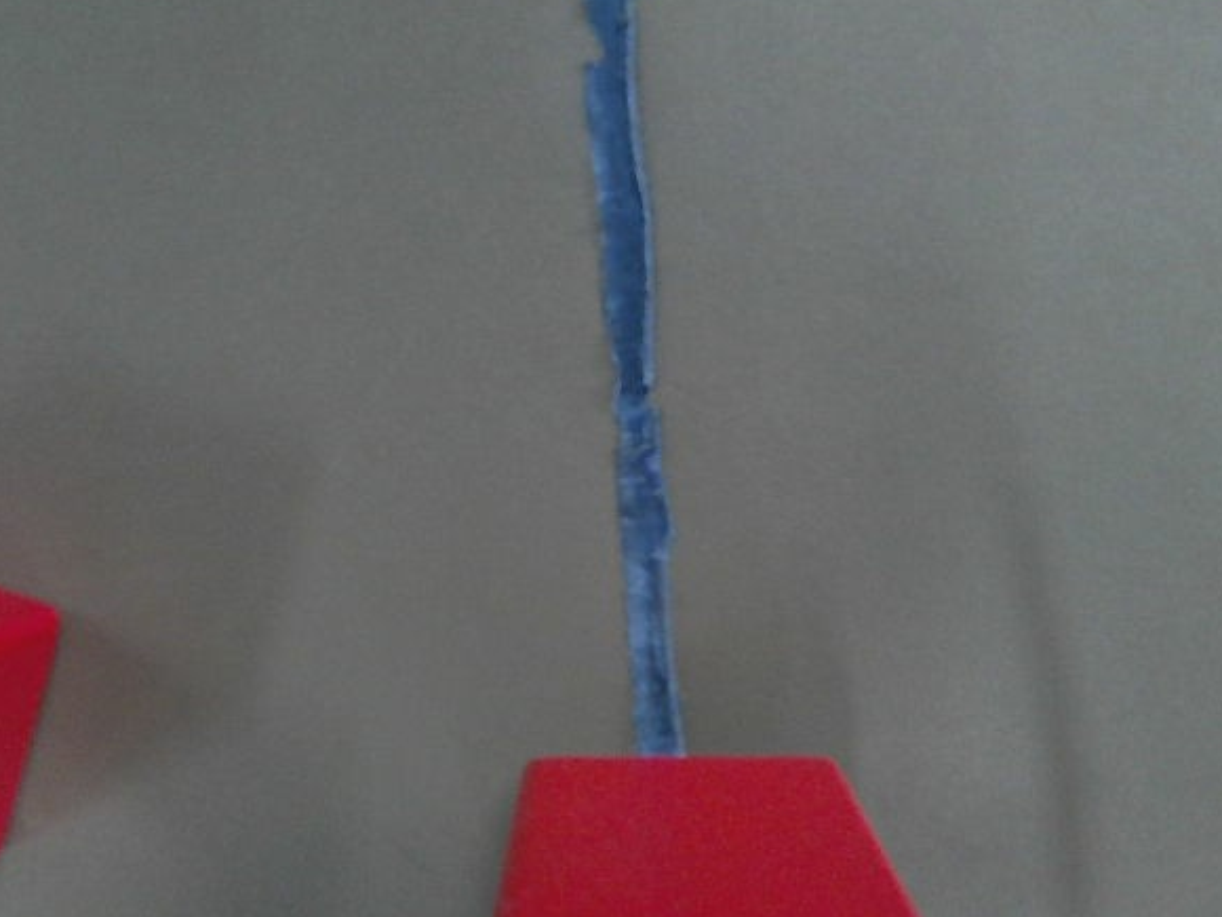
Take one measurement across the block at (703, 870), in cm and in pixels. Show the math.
Real span ≈ 4.7 cm
Edges: (504, 870), (892, 870)
Apparent span = 892 - 504 = 388 px
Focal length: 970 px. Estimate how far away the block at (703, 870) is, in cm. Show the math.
Depth = focal length · real span / apparent span = 970 · 4.7 / 388 = 11.8 cm
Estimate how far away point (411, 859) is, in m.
0.175
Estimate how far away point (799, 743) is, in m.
0.171
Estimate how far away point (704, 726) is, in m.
0.171
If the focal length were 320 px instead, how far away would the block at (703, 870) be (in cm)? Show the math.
Depth = focal length · real span / apparent span = 320 · 4.7 / 388 = 3.9 cm
